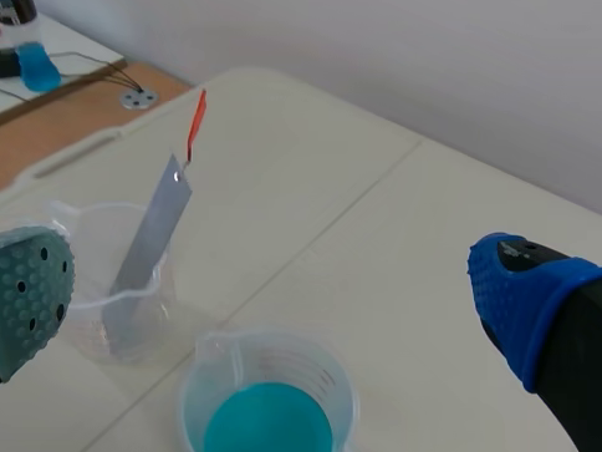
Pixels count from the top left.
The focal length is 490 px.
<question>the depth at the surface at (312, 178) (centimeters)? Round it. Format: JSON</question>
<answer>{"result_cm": 51}</answer>
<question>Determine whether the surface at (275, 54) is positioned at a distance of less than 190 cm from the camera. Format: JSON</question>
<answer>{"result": true}</answer>
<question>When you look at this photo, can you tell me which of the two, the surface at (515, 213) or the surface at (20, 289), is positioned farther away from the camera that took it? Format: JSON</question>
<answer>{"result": "surface at (515, 213)"}</answer>
